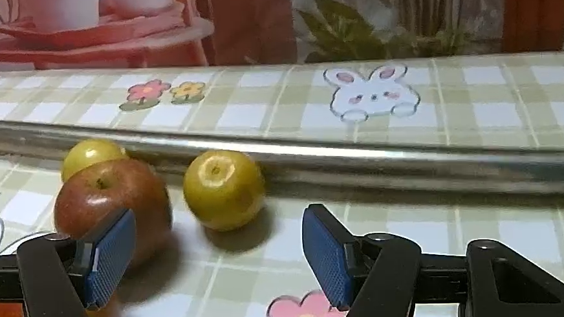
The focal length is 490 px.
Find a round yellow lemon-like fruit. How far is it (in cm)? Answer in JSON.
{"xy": [224, 184], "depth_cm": 25.7}
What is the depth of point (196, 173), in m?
0.268
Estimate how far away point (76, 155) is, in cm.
30.0
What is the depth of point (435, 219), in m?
0.249
